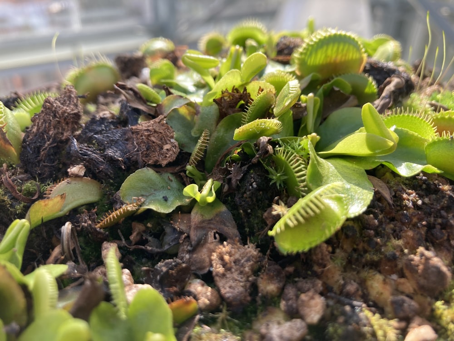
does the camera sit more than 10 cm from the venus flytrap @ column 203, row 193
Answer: Yes
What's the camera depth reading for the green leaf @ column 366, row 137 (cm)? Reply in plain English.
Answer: The distance between the camera and the green leaf @ column 366, row 137 comes out to 15.5 cm.
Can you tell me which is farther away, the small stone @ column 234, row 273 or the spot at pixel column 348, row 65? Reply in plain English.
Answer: Of the pair the small stone @ column 234, row 273 and the spot at pixel column 348, row 65, the one farther out is the spot at pixel column 348, row 65.
